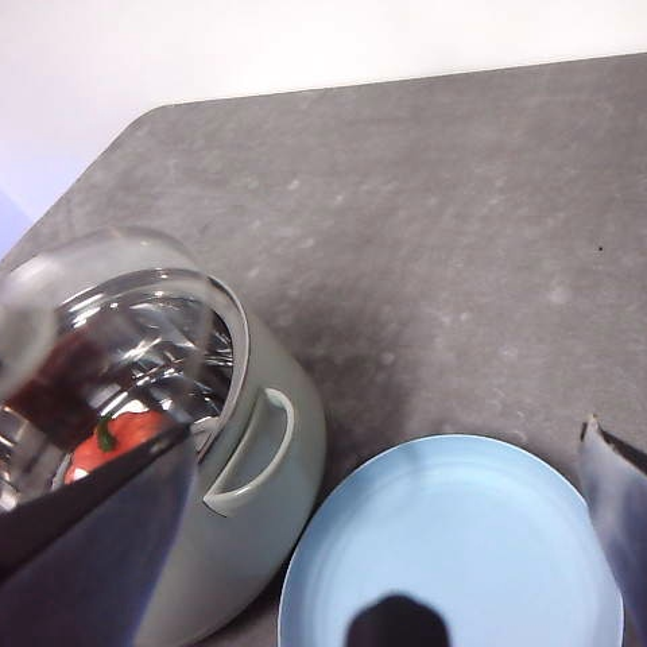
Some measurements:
Determine the left-right offset of the shallow light-blue plate at (485, 527) from the fingertips.
Answer:
Looks like 0.063 m to the right.
What depth would a depth sensor at the camera report for the shallow light-blue plate at (485, 527)?
Answer:
0.387 m or so.
Going 0.11 m along the direction the fingers point: short of the small orange-red pumpkin at (119, 440) still? (yes/no)
Answer:
yes
what in-plane offset gets the end effector aligned with the small orange-red pumpkin at (119, 440) in the wrist cam view
Answer:
The move is 0.182 m to the left and 0.153 m down.
